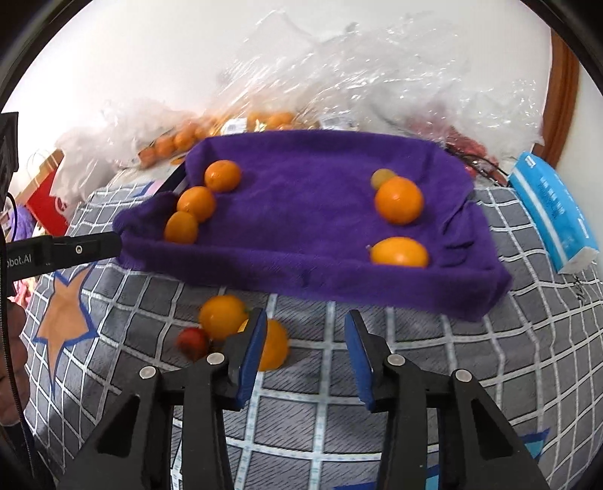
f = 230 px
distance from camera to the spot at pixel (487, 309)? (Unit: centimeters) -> 13.6
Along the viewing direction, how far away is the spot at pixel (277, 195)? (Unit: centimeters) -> 23.6
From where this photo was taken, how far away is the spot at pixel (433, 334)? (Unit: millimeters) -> 136
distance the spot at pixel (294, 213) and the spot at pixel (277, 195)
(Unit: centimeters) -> 3.5
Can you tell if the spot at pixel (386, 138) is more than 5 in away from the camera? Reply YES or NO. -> YES
